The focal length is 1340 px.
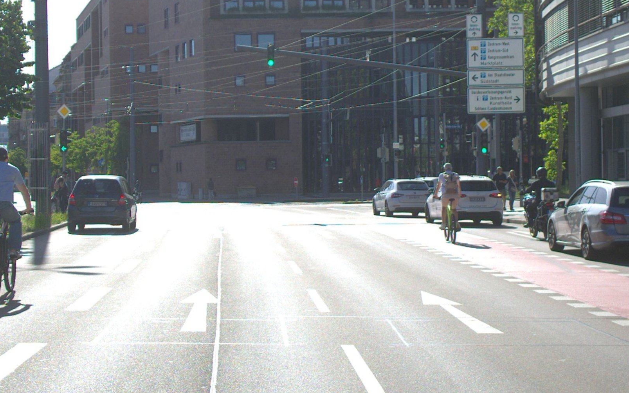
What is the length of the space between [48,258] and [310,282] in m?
6.56

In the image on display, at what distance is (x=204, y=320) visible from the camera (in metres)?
14.2

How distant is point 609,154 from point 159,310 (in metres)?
32.5

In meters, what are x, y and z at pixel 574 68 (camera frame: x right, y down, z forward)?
(10.08, -4.93, 52.23)

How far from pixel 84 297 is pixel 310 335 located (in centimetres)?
448

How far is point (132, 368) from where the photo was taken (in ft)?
34.9

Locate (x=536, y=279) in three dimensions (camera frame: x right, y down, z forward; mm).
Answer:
(3401, 1263, 20665)

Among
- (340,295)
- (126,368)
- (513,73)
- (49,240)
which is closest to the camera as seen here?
(126,368)

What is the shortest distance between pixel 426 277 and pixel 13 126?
14.9 metres

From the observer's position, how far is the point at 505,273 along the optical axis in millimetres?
21379

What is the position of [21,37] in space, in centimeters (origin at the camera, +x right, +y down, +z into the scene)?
(-703, -378, 3203)

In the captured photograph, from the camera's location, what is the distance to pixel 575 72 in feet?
171

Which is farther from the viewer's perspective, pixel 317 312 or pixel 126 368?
pixel 317 312

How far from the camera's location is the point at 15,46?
3139 cm

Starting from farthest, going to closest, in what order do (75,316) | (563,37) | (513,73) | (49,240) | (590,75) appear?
(513,73) > (563,37) > (590,75) > (49,240) > (75,316)

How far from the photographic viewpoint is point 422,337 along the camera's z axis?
42.7 feet

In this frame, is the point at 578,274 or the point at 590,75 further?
the point at 590,75

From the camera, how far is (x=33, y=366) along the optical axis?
34.9 ft

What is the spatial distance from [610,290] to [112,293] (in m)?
6.88

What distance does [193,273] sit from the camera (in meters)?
20.5

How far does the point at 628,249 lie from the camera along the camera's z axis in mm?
24774

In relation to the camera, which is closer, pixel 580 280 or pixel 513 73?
pixel 580 280

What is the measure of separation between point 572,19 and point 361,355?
37.1m
